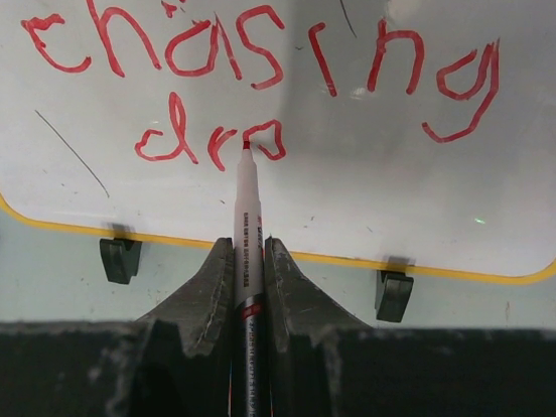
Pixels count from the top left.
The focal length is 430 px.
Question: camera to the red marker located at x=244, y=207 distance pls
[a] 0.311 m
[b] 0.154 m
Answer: b

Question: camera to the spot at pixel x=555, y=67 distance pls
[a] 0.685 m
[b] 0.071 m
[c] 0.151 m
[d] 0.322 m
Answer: c

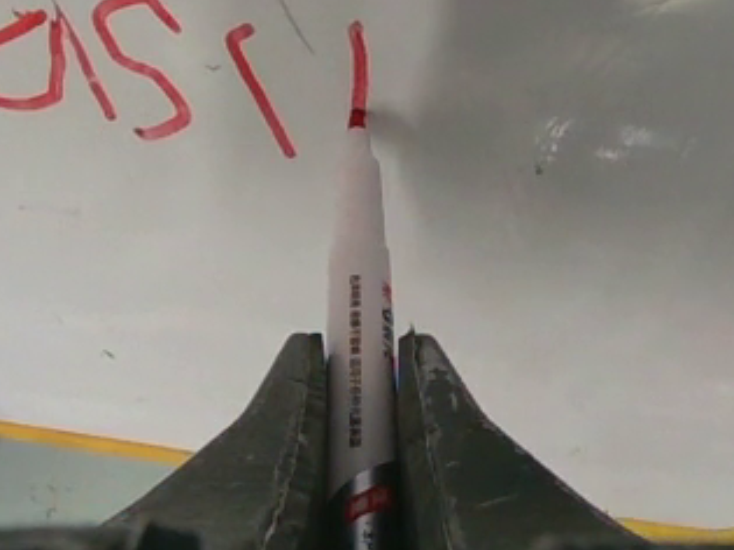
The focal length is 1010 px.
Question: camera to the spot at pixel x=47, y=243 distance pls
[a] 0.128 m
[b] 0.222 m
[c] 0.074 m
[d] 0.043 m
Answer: b

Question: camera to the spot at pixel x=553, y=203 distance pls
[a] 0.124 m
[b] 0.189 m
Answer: b

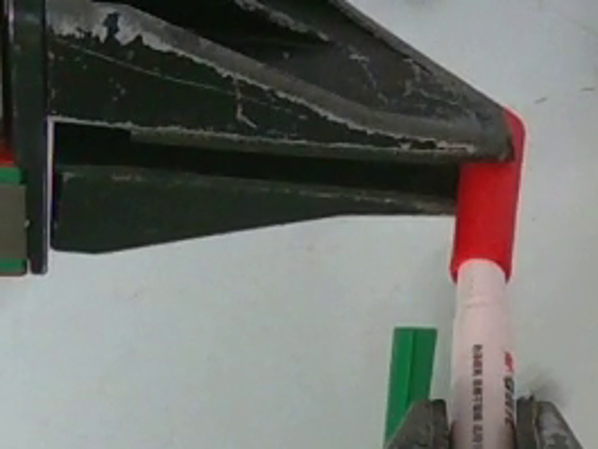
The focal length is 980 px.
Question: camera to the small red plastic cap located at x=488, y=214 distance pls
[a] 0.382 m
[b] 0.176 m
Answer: b

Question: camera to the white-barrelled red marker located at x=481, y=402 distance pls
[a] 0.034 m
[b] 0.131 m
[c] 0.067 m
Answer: b

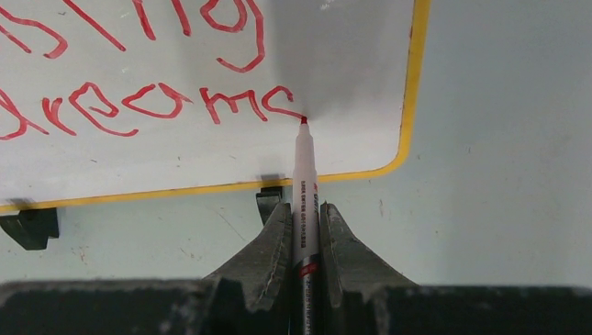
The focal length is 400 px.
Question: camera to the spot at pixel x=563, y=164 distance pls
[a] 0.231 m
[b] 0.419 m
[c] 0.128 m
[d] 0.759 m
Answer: a

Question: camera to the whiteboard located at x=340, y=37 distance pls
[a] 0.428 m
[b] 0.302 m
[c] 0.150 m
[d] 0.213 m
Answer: c

